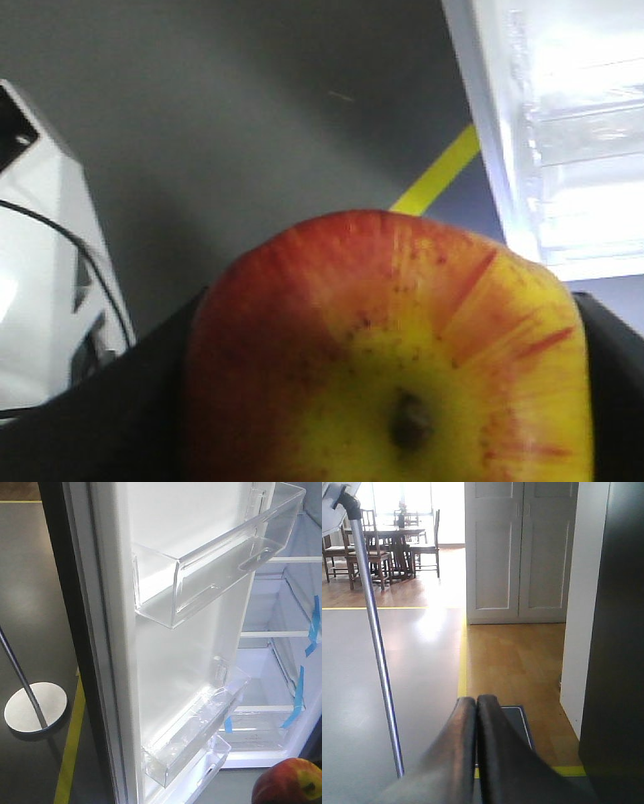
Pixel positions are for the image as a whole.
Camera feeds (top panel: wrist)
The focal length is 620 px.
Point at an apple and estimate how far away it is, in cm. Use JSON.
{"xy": [390, 338], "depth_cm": 8.5}
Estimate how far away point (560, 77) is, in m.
0.459
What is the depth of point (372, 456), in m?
0.082
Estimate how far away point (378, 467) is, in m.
0.081
